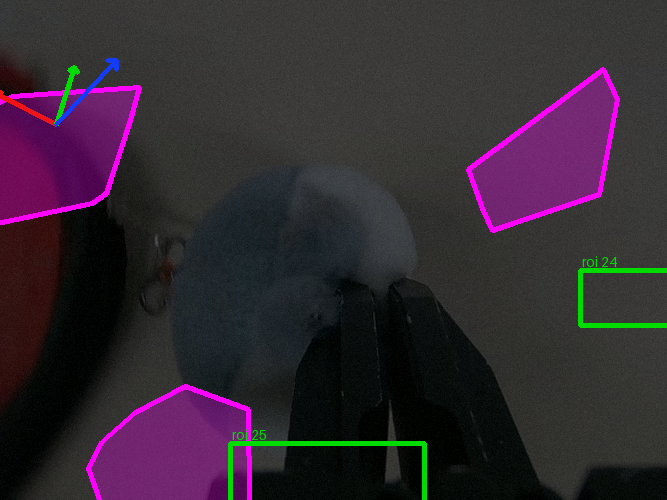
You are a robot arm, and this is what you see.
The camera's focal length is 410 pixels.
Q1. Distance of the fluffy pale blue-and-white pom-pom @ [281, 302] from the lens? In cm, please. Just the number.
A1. 8.6

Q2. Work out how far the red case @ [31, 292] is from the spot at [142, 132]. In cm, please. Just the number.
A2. 7.9

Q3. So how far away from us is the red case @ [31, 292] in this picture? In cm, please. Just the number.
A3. 15.2

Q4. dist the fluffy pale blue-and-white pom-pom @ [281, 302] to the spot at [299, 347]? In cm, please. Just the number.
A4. 1.0

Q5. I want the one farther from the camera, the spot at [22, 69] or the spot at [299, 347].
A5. spot at [22, 69]

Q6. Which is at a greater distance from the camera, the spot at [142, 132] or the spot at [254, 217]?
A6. spot at [142, 132]

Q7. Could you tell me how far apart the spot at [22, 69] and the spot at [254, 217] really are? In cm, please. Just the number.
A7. 17.1

